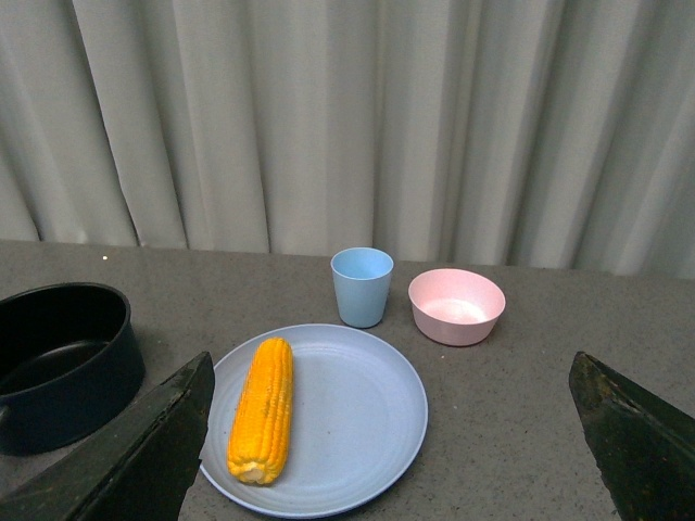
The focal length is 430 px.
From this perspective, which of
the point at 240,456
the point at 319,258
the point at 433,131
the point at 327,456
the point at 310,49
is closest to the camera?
the point at 240,456

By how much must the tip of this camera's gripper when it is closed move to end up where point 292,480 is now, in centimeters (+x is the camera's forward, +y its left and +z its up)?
(27.1, 5.6, -16.3)

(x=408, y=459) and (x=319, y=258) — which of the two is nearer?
(x=408, y=459)

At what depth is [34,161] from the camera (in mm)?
699

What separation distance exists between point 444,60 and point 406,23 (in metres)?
0.07

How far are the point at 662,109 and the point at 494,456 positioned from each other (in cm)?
51.1

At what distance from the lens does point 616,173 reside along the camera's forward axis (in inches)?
25.38

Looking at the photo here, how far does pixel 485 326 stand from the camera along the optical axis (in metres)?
0.51

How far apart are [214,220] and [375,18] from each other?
1.265 feet

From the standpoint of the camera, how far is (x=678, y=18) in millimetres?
529

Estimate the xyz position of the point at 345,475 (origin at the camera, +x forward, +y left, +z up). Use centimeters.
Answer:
(37.5, 0.2, -18.4)

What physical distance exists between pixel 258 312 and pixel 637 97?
59.7cm

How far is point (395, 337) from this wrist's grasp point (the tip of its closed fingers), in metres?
0.46

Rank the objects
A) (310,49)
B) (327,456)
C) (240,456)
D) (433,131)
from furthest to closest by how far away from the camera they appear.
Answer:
(433,131) > (310,49) > (327,456) > (240,456)

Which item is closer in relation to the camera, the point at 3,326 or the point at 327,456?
the point at 327,456

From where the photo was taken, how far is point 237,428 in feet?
1.21

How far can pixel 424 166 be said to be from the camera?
64.1cm

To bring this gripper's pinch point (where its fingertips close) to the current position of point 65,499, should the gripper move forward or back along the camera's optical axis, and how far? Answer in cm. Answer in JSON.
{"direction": "back", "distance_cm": 4.1}

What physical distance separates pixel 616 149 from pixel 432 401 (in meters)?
0.47

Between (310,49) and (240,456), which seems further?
(310,49)

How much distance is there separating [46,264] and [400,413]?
63.4cm

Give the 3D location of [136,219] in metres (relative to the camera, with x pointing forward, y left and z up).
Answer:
(0.717, 0.353, 0.077)

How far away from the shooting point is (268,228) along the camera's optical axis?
0.73 meters

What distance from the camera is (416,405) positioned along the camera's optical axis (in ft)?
1.39

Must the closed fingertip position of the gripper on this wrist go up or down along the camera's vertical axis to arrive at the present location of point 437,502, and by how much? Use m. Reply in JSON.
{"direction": "down", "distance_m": 0.175}

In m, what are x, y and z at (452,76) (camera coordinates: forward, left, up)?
(0.579, -0.140, 0.255)

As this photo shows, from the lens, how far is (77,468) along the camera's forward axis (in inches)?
2.54
